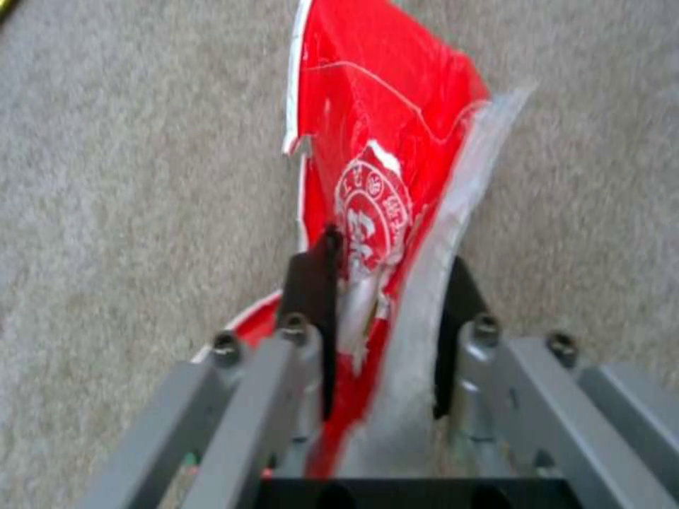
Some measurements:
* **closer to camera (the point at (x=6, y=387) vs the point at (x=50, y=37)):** the point at (x=6, y=387)
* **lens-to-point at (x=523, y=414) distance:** 0.070 m
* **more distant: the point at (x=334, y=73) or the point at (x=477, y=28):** the point at (x=477, y=28)
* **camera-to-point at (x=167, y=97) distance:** 0.181 m
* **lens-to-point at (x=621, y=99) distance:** 0.150 m
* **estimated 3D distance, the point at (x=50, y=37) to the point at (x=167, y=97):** 0.090 m
